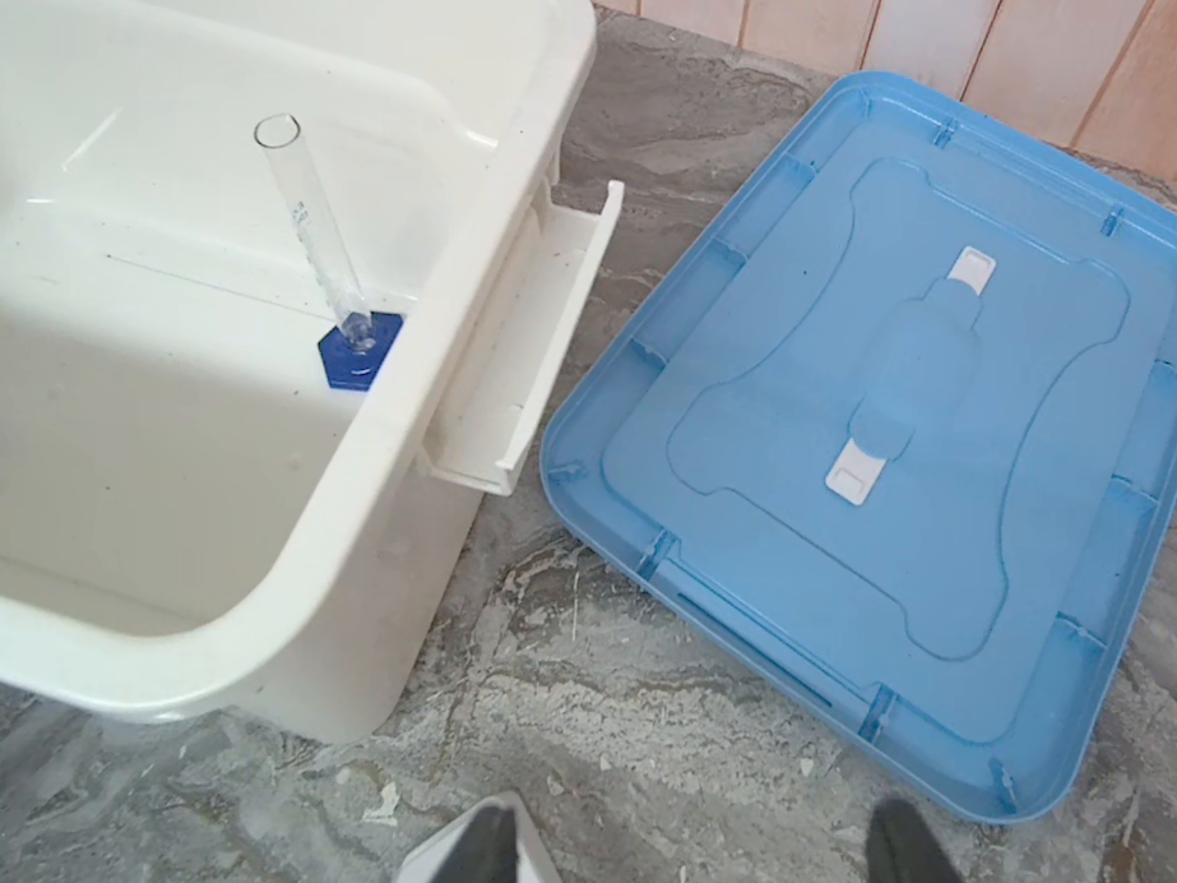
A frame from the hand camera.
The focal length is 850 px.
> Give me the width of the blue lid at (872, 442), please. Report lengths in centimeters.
approx. 25.3cm
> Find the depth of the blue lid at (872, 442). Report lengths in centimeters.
approx. 39.4cm
